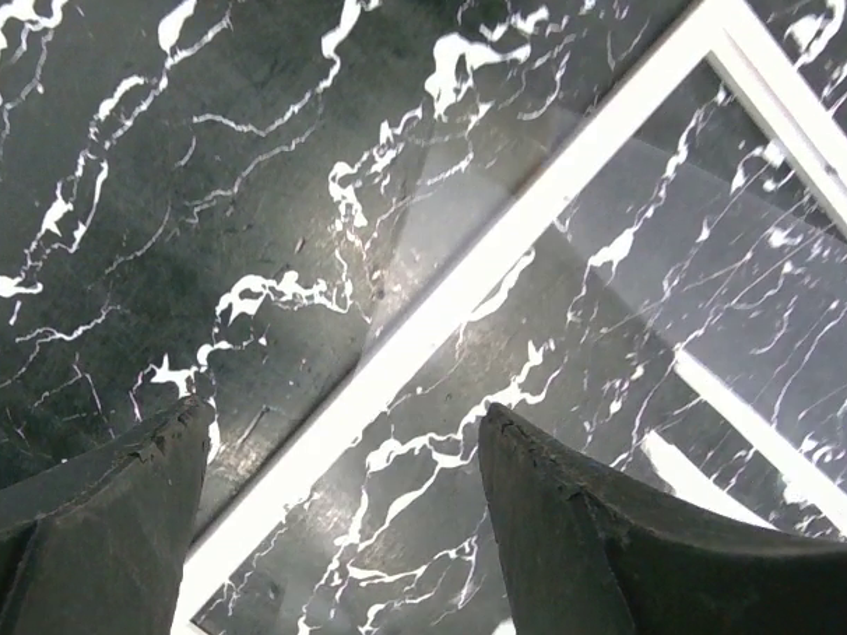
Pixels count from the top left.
| the white strip at 804,476 ahead of fingertips along the approach axis | 8cm |
| L/R of the white strip at 804,476 w.r.t. gripper | right |
